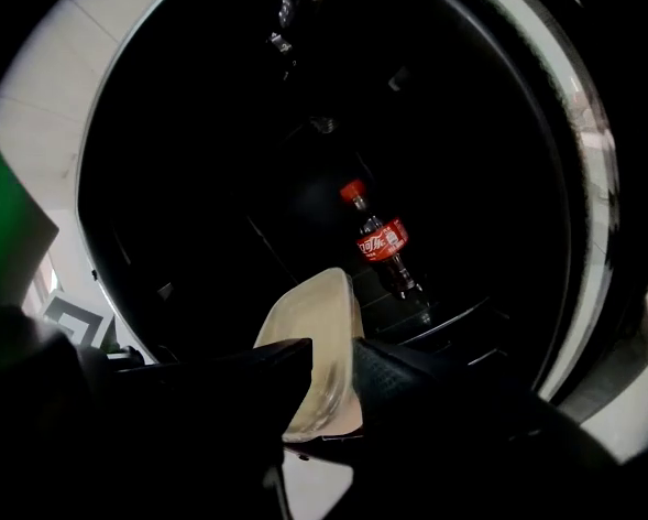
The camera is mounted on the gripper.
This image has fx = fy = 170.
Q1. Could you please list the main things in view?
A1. Gripper jaws, pale container, cola bottle, dark bin

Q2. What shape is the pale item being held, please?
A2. It looks like a shallow rectangle with rounded corners.

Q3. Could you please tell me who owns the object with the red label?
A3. Sorry, the photo can't show that.

Q4. What's the depth to pixel (309, 202)? Answer in a sentence.
A4. I'd estimate 35.7 centimeters.

